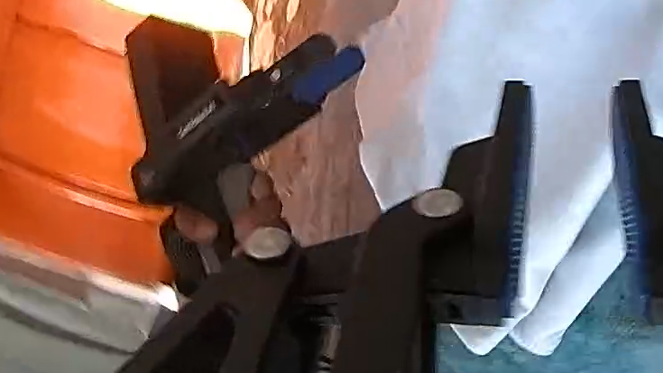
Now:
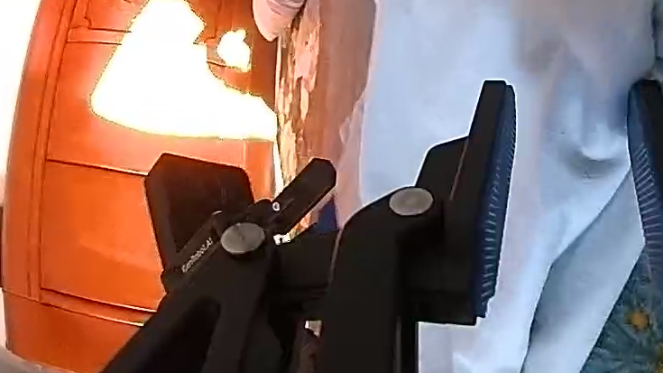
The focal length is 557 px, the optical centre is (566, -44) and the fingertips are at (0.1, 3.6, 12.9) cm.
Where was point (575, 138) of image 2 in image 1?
out of view
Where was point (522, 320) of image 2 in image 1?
[568, 231]
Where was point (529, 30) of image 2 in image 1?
out of view
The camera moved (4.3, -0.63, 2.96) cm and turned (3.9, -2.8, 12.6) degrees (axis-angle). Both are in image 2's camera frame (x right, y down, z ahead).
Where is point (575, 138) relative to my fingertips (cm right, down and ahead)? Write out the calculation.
Match in image 1: out of view, so can't triangulate
Depth by eye ≈ 12.8 cm
Right of the camera = (x − centre x) × depth / focal length = (575 − 566) × 12.8 / 557 = 0.2 cm
Down from the camera = (y − centre y) × depth / focal length = (138 − (-44)) × 12.8 / 557 = 4.2 cm
From the fingertips = (right, down, depth) − fingertips = (0.2, 4.2, 12.8) − (0.1, 3.6, 12.9) = (0.1, 0.6, -0.1) cm
Would the fingertips close on that exact spot? yes
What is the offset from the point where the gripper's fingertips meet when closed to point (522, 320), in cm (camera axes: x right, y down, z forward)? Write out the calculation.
Match in image 1: (568, 231)
Lens distortion: too large to triangulate
Depth by eye ≈ 12.9 cm
Right of the camera ≈ -1.2 cm
Down from the camera ≈ 10.0 cm
From the fingertips = (right, down, depth) − fingertips = (-1.2, 10.0, 12.9) − (0.1, 3.6, 12.9) = (-1.3, 6.4, 0.0) cm
Would the fingertips close on that exact spot? no
